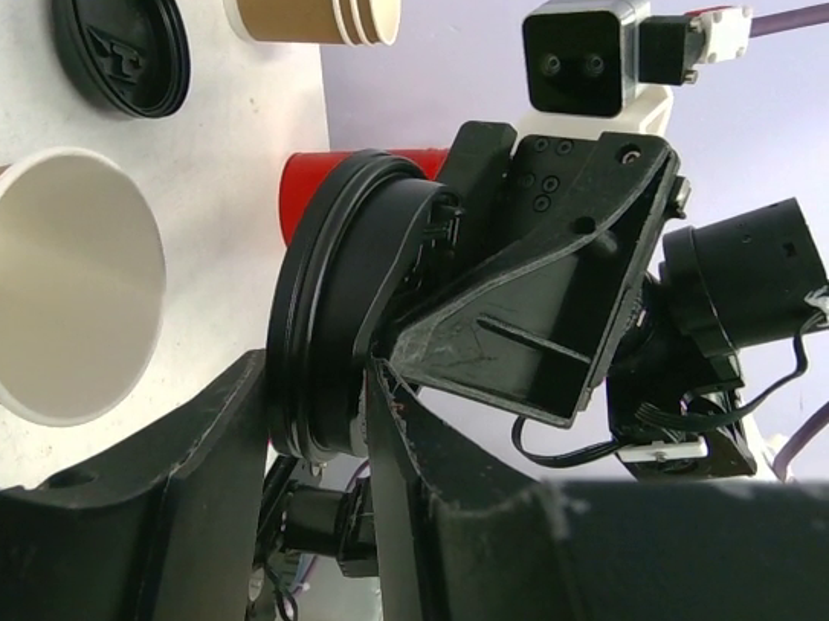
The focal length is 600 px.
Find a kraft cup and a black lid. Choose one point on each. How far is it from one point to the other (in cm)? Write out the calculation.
Kraft cup: pixel (9, 283), depth ≈ 24.3 cm
Black lid: pixel (121, 40), depth ≈ 32.2 cm
Gap in the image plane ≈ 13.4 cm
Depth gap = 32.2 - 24.3 = 7.9 cm
Straight-line distance = √(gap in the image plane² + depth gap²) = √(13.4² + 7.9²) = 15.6 cm
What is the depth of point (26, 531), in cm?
4.0
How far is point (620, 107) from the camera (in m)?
0.226
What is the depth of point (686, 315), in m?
0.253
